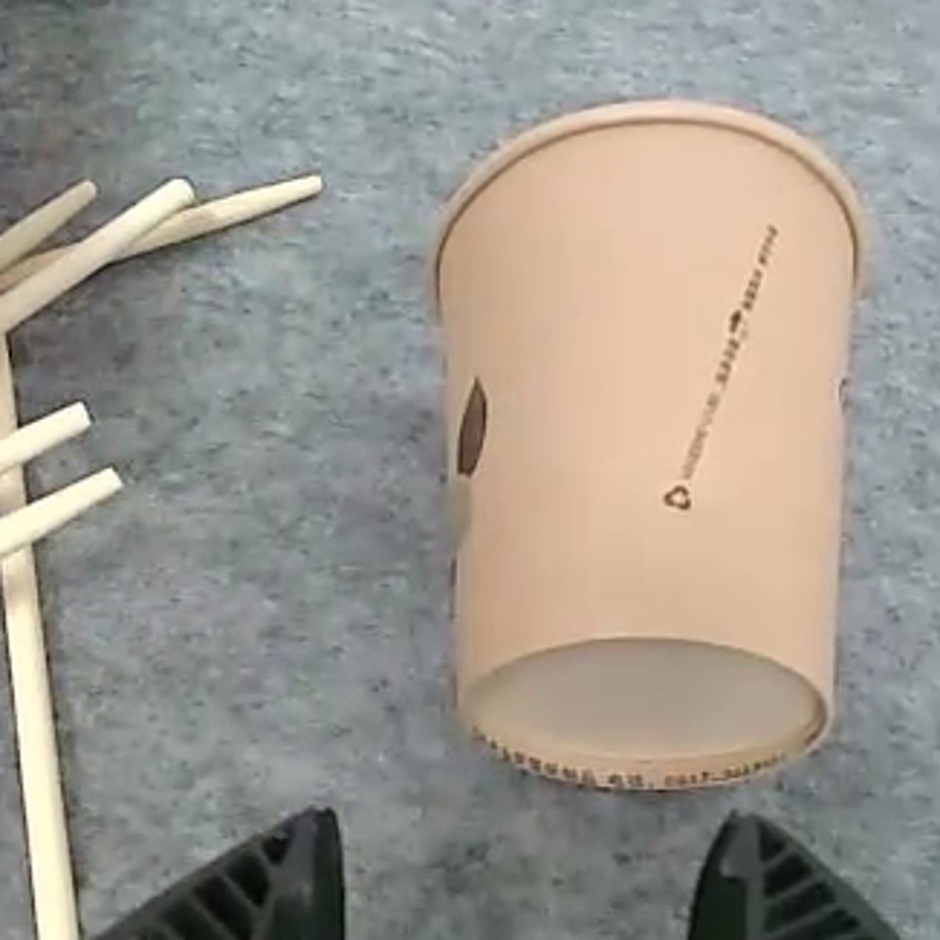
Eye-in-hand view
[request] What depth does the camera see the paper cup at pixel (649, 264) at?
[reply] 7.0 inches
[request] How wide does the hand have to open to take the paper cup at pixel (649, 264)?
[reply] 2.2 inches
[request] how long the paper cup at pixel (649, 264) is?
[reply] 3.8 inches
